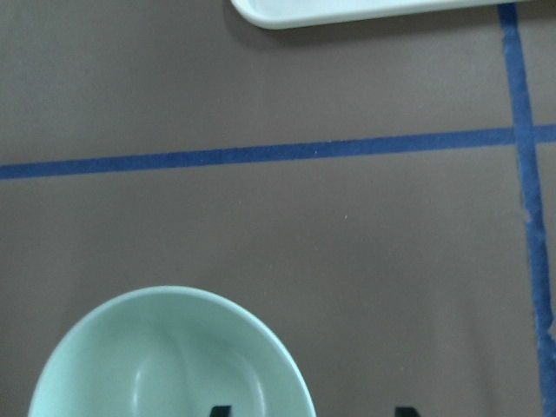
What distance is pixel [463, 150] from the camera at, in centimeters? Reply in plain English. Looking through the camera, pixel [463, 150] is about 22.2 cm away.
Estimate the distance between the camera and pixel [209, 275]. Measure in centimeters. Reply in plain English. The camera's distance to pixel [209, 275] comes out to 23.5 cm.
Camera-to-bowl at [156, 366] range, in centimeters? Reply in plain English. From the lens, the bowl at [156, 366] is about 22.5 cm away.
Need to know how much deeper pixel [81, 71] is than pixel [470, 14]. Measure in centimeters. Reply in plain English. Pixel [81, 71] is more remote from the camera than pixel [470, 14] by 3.9 cm.
what is distance of pixel [78, 128] to the camera
Measure in centimeters. Reply in plain English. In this image, the depth of pixel [78, 128] is roughly 26.5 cm.
